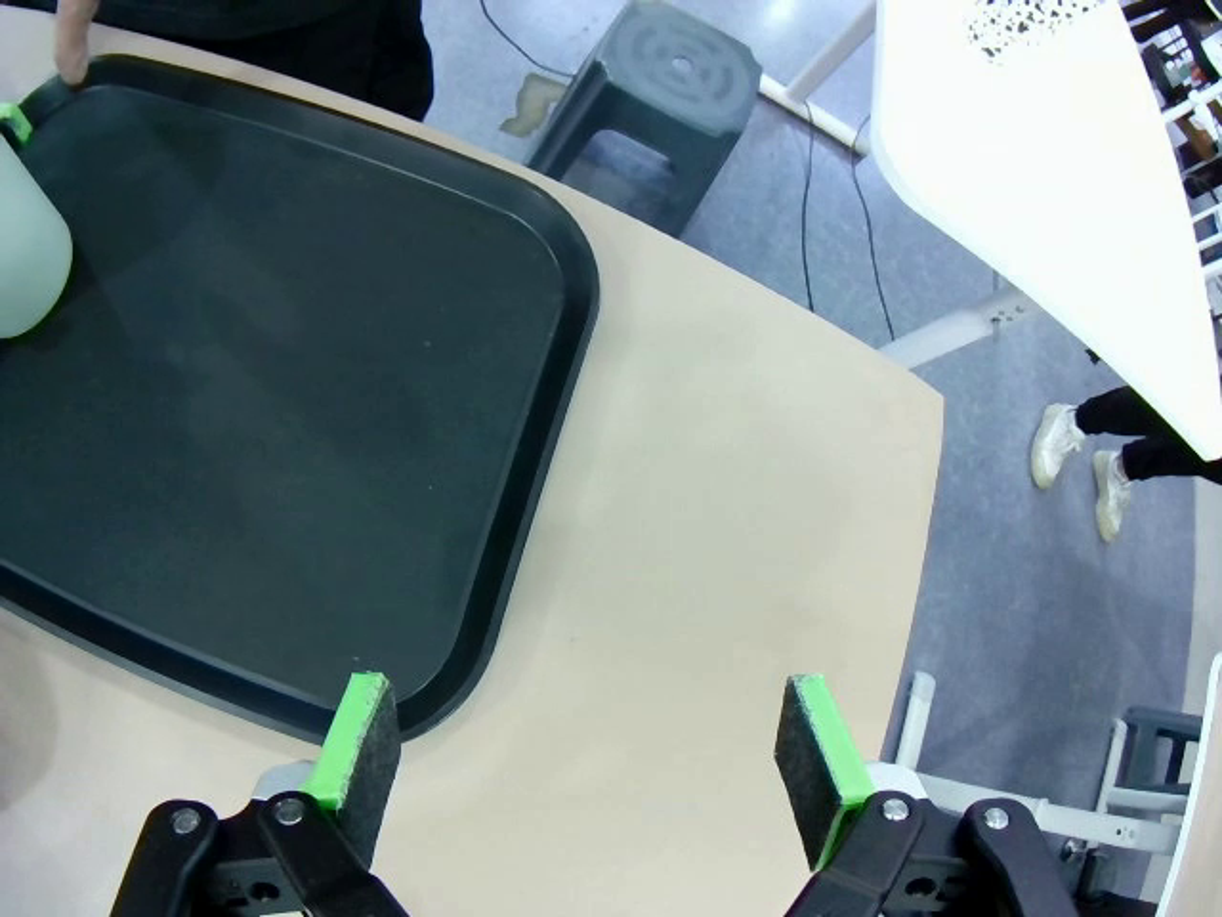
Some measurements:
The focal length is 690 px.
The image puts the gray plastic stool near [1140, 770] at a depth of 152.4 cm.
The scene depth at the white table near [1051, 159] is 52.5 cm.
